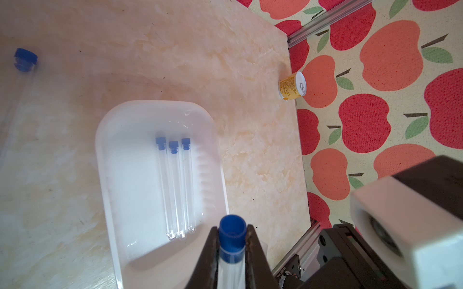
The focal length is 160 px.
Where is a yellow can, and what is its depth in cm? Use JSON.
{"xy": [291, 85], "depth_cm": 52.3}
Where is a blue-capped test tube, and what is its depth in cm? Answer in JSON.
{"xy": [185, 141], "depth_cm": 29.8}
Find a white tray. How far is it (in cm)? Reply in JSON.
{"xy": [153, 262], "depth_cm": 25.2}
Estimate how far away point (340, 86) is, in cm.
58.9
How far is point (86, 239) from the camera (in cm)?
20.6
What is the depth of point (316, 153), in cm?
67.0
